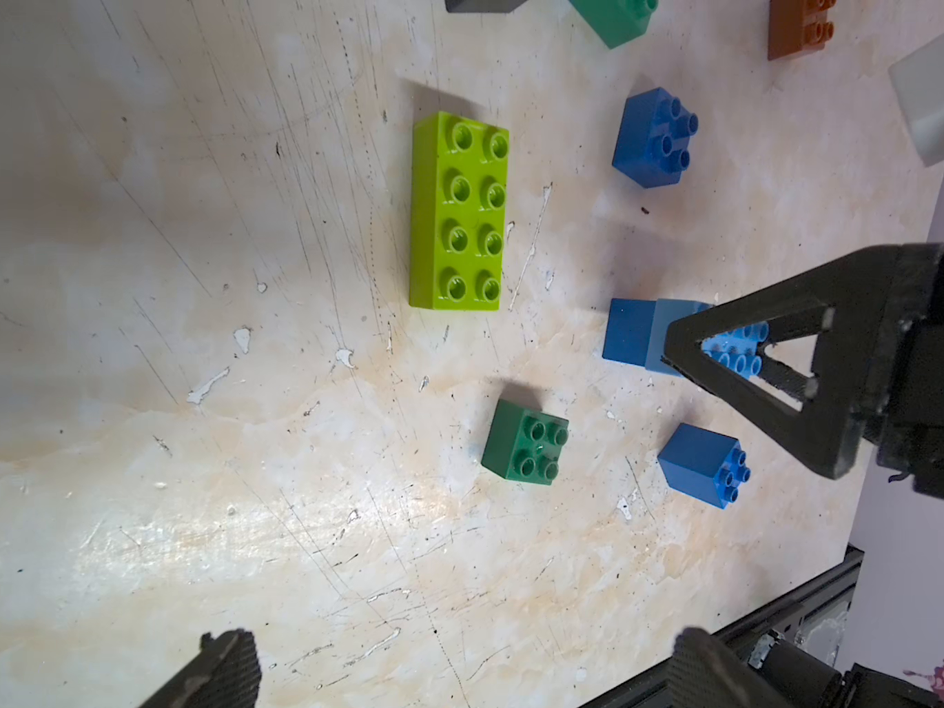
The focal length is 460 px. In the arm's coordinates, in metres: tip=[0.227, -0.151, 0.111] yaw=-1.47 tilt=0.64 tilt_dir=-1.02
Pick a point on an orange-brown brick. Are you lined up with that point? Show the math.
Orange-brown brick: at (799, 27)
Going straight down, the gripper lands at: (311, 488)
Error right in the picture: about 0.300 m
Error up in the picture: about 0.215 m
Picture right, in the arm's axes = (cos(yaw), sin(yaw)) = (cos(-1.47), sin(-1.47)) = (0.101, -0.995)
Picture up, in the arm's axes = (-sin(yaw), cos(yaw)) = (0.995, 0.101)
Move = error right * picture right + error up * picture up = 0.300 * (0.101, -0.995) + 0.215 * (0.995, 0.101) = (0.244, -0.277) m
Target = tip + move = (0.227, -0.151) + (0.244, -0.277) = (0.471, -0.428) m
Distance to move = sqrt(0.244^2 + (-0.277)^2) = 0.369 m
Lined up (within 0.02 m)? 0.369 >= 0.02, so no
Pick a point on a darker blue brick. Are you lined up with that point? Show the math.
Darker blue brick: at (626, 336)
Going straight down, the gripper lands at: (311, 488)
Error right in the picture: about 0.164 m
Error up in the picture: about 0.048 m
Picture right, in the arm's axes = (cos(yaw), sin(yaw)) = (cos(-1.47), sin(-1.47)) = (0.101, -0.995)
Picture up, in the arm's axes = (-sin(yaw), cos(yaw)) = (0.995, 0.101)
Move = error right * picture right + error up * picture up = 0.164 * (0.101, -0.995) + 0.048 * (0.995, 0.101) = (0.064, -0.158) m
Target = tip + move = (0.227, -0.151) + (0.064, -0.158) = (0.291, -0.309) m
Distance to move = sqrt(0.064^2 + (-0.158)^2) = 0.170 m
Lined up (within 0.02 m)? 0.170 >= 0.02, so no
